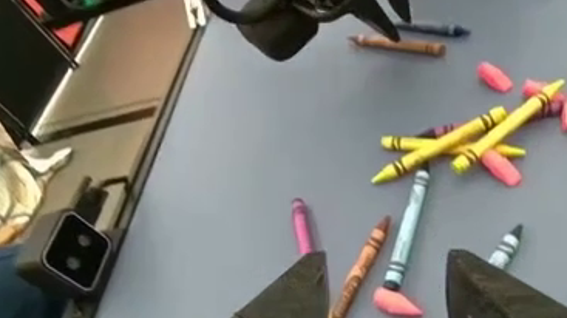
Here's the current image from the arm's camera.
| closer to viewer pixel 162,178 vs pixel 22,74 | pixel 162,178 |
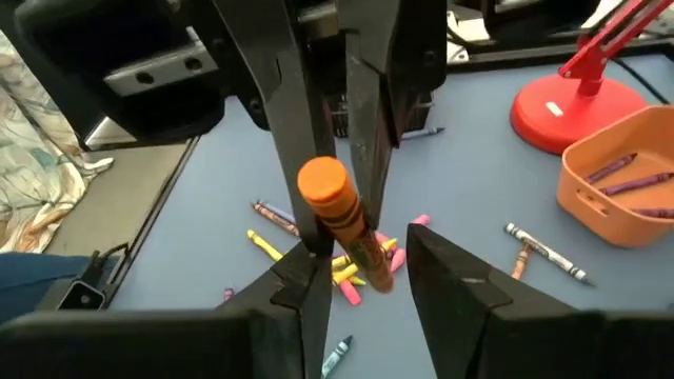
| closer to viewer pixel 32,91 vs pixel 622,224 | pixel 622,224 |
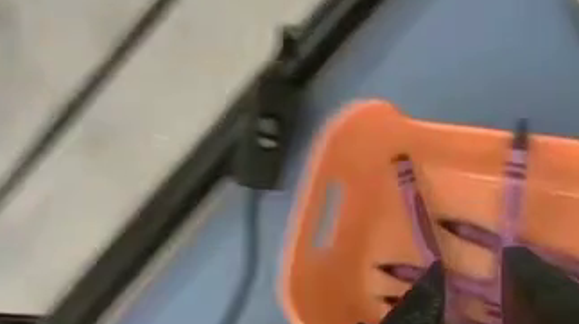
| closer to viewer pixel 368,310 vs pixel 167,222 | pixel 368,310 |
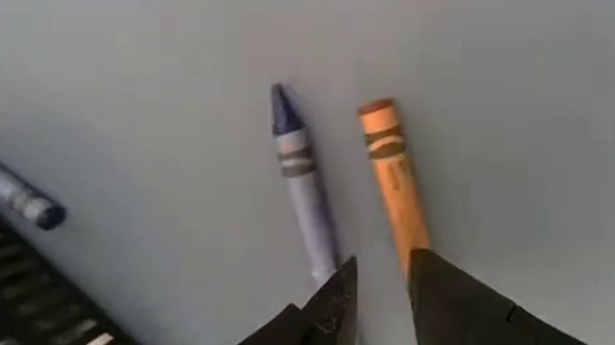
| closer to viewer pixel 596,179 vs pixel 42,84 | pixel 596,179 |
